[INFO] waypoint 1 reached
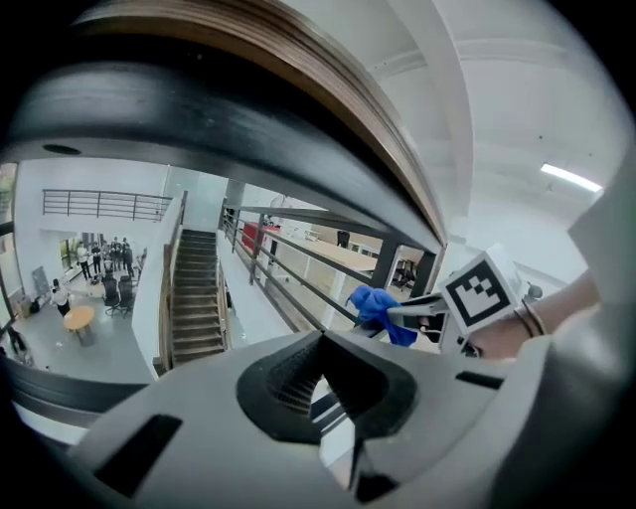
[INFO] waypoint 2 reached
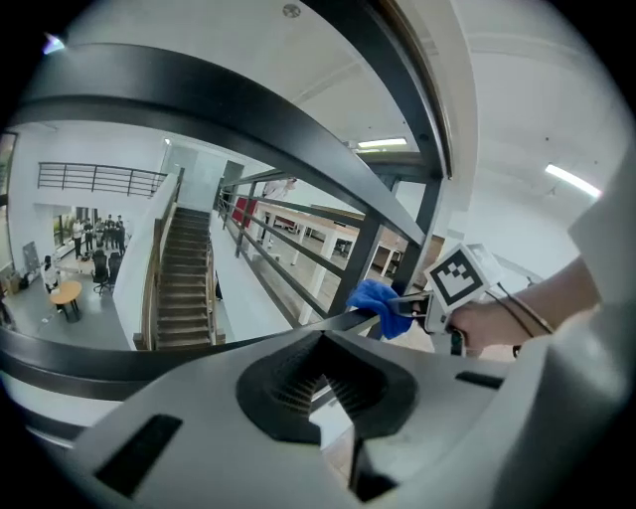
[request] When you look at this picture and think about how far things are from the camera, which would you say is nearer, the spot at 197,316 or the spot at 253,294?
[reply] the spot at 253,294
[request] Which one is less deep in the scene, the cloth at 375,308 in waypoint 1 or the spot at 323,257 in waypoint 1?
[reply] the cloth at 375,308 in waypoint 1
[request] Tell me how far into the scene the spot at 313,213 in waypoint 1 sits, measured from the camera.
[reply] 83.9cm
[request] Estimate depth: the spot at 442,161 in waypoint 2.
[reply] 24.9cm
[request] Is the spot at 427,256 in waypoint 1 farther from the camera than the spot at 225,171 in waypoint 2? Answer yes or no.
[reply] no
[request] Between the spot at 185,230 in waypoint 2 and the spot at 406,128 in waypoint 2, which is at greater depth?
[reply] the spot at 185,230 in waypoint 2
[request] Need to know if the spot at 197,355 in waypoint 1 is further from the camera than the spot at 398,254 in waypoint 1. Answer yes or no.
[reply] yes
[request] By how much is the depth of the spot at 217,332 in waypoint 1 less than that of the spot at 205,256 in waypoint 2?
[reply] 62.7cm
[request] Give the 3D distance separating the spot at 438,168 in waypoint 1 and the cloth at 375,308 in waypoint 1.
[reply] 446.9cm
